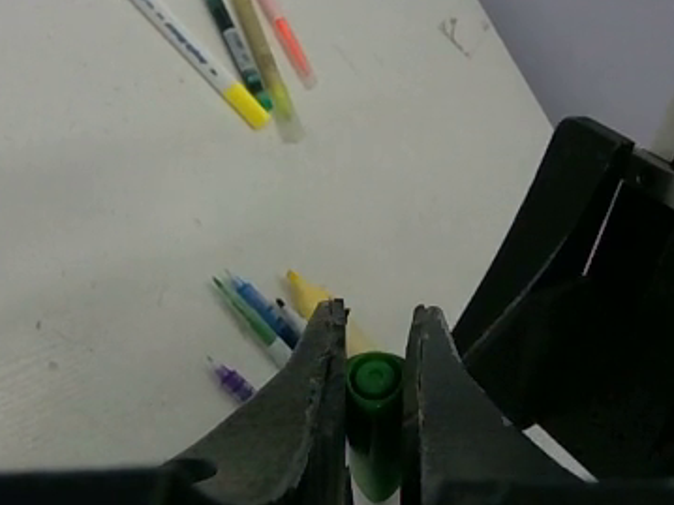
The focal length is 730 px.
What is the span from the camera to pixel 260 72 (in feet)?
1.595

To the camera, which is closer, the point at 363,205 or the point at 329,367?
the point at 329,367

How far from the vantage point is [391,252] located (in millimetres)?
498

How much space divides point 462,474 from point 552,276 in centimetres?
13.0

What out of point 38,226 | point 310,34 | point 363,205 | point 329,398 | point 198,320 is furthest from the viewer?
point 310,34

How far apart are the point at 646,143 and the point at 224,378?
0.545 m

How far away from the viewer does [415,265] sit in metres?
0.508

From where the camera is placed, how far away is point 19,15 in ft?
1.289

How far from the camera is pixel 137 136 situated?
1.339 ft

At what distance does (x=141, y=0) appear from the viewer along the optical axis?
0.444 metres

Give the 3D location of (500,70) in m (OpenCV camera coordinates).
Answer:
(0.166, -0.185, 0.719)

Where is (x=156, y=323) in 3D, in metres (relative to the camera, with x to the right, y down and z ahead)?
(-0.085, 0.033, 0.370)

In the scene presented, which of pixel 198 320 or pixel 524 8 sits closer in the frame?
pixel 198 320

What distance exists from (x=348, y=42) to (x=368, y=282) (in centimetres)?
20.9

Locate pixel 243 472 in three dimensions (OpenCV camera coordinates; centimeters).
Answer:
(-0.9, 2.1, 7.4)

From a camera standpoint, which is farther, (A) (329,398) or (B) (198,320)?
(B) (198,320)

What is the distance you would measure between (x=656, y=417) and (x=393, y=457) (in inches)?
3.00

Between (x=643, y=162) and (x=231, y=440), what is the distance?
14.4cm

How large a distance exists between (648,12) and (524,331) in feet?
2.053

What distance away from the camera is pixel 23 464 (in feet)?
1.019

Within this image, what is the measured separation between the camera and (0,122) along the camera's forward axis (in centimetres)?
36.2

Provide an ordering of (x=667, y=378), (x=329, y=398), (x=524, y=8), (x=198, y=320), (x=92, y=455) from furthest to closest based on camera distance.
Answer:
(x=524, y=8)
(x=198, y=320)
(x=92, y=455)
(x=667, y=378)
(x=329, y=398)

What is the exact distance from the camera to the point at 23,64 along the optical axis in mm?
383
